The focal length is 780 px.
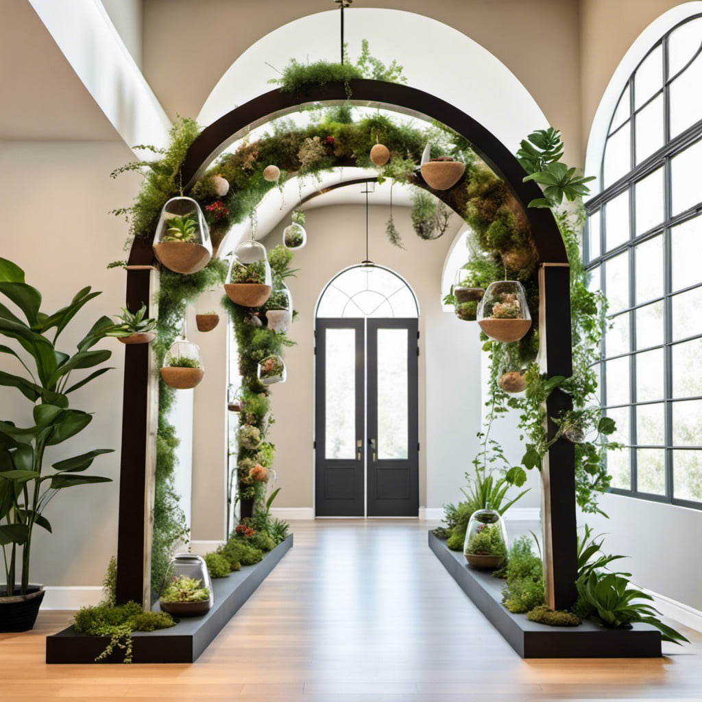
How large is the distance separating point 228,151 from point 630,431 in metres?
3.55

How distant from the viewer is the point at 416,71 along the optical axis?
22.6 ft

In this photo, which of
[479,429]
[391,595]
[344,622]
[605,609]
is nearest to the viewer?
[605,609]

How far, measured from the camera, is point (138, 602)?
14.2ft

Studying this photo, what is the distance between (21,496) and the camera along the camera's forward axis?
17.6ft

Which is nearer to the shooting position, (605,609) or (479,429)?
(605,609)

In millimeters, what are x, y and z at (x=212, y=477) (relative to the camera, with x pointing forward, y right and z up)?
(7887, -1396, -1278)

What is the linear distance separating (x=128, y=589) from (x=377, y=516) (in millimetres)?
7127

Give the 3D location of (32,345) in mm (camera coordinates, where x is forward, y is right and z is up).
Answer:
(4703, -1919, 31)

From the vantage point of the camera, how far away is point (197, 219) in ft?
14.1

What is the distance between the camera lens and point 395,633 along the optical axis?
15.6 ft

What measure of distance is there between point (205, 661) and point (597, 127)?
15.8 ft

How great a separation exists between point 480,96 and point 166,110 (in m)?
2.65

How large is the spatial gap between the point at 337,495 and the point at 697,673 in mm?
7601

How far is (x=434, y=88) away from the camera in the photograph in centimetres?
703

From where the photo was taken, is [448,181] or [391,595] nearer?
[448,181]

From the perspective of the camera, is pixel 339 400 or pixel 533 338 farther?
pixel 339 400

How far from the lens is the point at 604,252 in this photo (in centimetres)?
640

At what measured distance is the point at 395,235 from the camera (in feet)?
16.9

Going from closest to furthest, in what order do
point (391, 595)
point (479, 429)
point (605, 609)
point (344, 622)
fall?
1. point (605, 609)
2. point (344, 622)
3. point (391, 595)
4. point (479, 429)

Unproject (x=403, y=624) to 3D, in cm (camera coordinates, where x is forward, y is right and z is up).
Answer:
(498, 33, -175)

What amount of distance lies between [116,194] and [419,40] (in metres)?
2.84

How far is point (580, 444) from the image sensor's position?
448 cm
